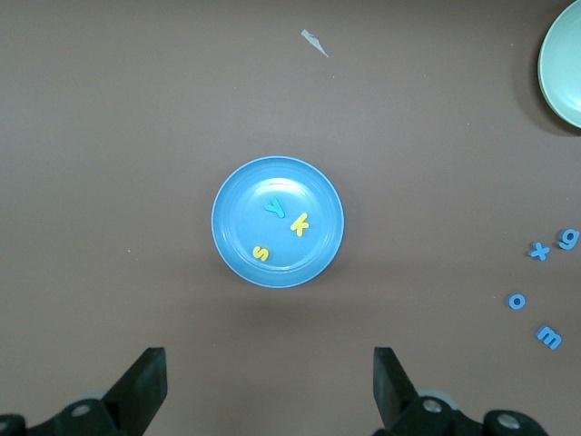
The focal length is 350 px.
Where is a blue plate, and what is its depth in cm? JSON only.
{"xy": [277, 213], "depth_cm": 53.9}
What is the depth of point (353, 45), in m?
0.521
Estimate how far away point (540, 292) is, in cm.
55.6
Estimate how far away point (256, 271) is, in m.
0.542
